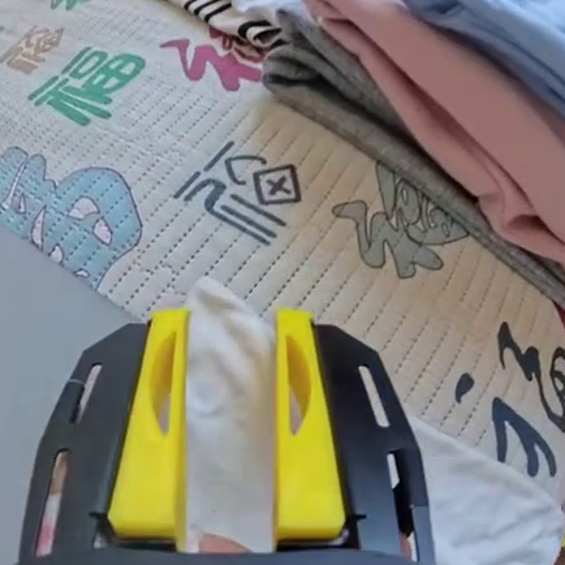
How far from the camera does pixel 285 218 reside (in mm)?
264

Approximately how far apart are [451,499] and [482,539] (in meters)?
0.039

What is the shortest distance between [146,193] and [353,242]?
161 millimetres

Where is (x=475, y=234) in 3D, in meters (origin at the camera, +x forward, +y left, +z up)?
(0.270, -0.154, 0.039)

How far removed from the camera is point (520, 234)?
0.253 metres

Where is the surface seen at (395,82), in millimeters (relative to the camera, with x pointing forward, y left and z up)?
(244, -86, 147)

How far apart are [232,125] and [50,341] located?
0.730 feet

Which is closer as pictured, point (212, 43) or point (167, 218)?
point (167, 218)

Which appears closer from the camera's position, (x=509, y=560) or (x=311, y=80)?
(x=509, y=560)

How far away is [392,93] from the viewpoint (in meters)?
0.249

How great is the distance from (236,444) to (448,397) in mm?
145

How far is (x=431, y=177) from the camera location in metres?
0.271

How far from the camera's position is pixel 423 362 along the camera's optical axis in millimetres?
237

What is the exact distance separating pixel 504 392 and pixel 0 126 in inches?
20.41

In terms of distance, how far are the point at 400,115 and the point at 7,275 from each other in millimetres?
324

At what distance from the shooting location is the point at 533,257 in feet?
0.858

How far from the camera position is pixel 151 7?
35.2cm

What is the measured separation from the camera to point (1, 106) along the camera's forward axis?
30.0cm

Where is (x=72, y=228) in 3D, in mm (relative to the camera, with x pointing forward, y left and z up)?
(251, 162, 44)

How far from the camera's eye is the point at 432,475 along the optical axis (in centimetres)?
20.0
